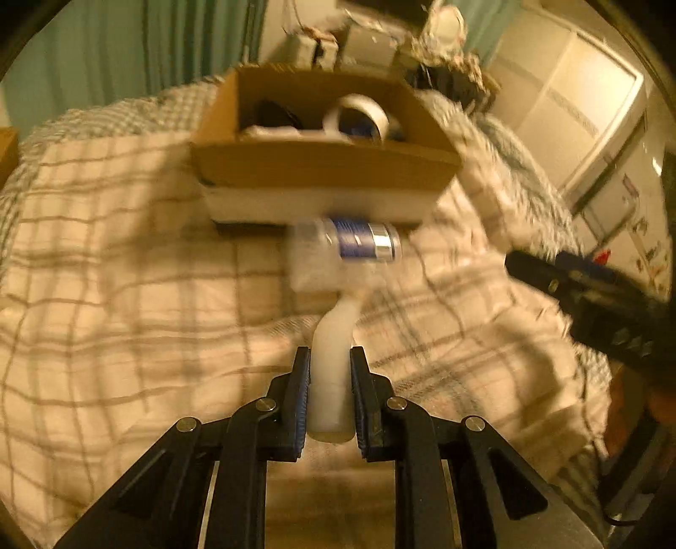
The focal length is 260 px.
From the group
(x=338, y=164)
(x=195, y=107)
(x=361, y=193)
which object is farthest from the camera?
(x=195, y=107)

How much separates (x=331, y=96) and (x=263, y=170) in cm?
19.9

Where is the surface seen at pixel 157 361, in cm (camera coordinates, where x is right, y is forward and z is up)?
(-12.9, 16.1, -5.5)

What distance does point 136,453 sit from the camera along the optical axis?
0.351ft

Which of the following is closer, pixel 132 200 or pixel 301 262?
pixel 301 262

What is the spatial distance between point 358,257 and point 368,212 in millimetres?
60

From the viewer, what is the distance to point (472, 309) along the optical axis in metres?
0.21

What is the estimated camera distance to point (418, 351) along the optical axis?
194mm

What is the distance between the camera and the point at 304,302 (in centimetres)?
22.6

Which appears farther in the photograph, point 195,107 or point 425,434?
point 195,107

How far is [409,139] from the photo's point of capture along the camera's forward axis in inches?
10.20

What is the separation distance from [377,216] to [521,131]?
8.681ft

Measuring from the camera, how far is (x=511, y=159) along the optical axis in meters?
0.45

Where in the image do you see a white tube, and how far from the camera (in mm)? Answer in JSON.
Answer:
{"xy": [332, 372], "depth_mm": 110}

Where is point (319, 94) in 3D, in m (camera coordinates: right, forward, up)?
(-0.011, 0.262, 0.246)

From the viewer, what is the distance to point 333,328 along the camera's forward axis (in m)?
0.14

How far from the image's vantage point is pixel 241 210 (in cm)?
19.7

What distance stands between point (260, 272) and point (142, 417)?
6.35 inches
